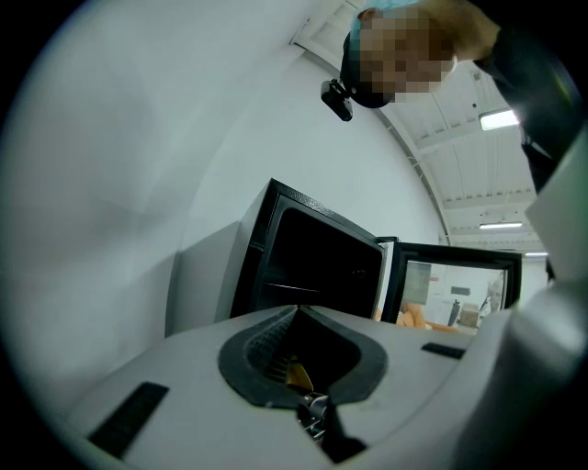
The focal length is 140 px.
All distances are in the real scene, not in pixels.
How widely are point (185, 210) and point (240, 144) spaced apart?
32.8 cm

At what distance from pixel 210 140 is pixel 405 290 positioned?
2.585ft

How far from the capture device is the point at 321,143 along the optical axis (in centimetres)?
68.8

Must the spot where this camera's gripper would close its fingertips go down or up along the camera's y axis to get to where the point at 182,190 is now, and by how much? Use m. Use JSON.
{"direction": "up", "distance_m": 0.196}

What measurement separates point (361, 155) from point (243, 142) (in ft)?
2.736

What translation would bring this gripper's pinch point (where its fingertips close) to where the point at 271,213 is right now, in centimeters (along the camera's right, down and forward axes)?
(-4.3, -8.5, 9.5)

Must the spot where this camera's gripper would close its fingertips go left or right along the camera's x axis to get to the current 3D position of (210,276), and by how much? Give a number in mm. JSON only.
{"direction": "left", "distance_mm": 290}

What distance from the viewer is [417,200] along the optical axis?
155.3 cm

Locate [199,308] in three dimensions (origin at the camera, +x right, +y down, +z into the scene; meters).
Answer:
(-0.323, 0.254, 0.382)

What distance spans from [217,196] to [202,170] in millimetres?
109

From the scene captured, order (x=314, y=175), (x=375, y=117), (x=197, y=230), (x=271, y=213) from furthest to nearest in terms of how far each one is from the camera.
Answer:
(x=375, y=117), (x=314, y=175), (x=197, y=230), (x=271, y=213)

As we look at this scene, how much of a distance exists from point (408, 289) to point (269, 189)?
0.411 meters

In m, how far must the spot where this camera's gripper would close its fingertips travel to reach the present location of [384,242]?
0.338

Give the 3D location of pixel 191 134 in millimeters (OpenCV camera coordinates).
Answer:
(-372, -361, 365)

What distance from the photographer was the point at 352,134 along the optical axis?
855 mm

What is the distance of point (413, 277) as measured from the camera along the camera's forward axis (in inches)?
11.44

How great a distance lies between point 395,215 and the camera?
3.691ft

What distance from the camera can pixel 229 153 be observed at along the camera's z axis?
1.488 ft

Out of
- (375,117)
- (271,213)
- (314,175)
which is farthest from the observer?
(375,117)

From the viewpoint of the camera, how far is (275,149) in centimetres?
55.0

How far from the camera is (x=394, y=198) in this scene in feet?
3.725

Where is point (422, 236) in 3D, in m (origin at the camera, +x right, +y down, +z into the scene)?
(1.885, 0.030, 1.633)

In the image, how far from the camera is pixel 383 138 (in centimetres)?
113.6

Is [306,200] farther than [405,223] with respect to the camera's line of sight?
No

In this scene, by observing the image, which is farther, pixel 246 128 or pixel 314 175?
pixel 314 175

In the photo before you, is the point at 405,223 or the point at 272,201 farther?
the point at 405,223

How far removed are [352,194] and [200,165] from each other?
79.0cm
